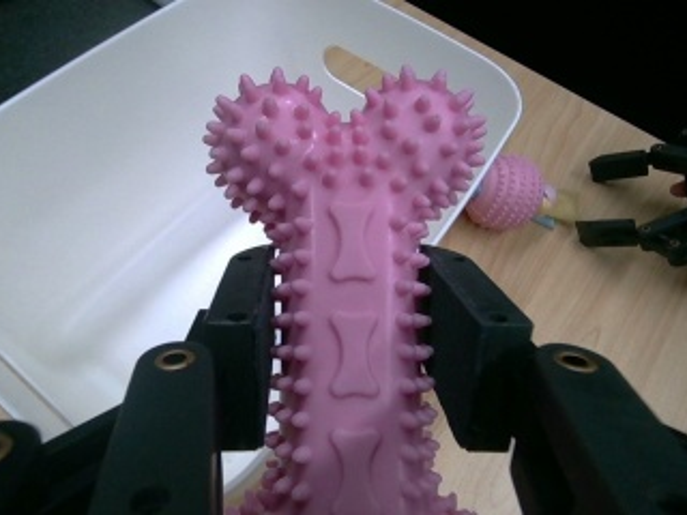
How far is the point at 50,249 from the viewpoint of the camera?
0.825 ft

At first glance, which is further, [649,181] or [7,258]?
[649,181]

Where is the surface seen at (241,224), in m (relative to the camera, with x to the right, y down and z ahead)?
(-0.076, -0.025, 0.341)

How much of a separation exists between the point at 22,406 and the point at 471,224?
1.070 ft

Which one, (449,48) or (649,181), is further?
(649,181)

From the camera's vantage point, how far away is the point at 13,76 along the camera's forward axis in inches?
49.30

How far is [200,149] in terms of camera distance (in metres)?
0.323

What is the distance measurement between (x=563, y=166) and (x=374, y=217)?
1.323ft

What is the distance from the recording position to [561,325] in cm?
35.2

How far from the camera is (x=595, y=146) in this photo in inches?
17.78

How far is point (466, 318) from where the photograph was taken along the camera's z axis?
78 mm

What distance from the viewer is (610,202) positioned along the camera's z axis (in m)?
0.419

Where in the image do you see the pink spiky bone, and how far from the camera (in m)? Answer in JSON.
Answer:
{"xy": [351, 267], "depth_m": 0.082}

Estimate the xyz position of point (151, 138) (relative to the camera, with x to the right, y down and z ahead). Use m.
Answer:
(-0.119, -0.074, 0.278)

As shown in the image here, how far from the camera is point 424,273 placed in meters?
0.095

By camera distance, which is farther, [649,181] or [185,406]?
[649,181]

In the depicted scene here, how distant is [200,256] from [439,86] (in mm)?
263
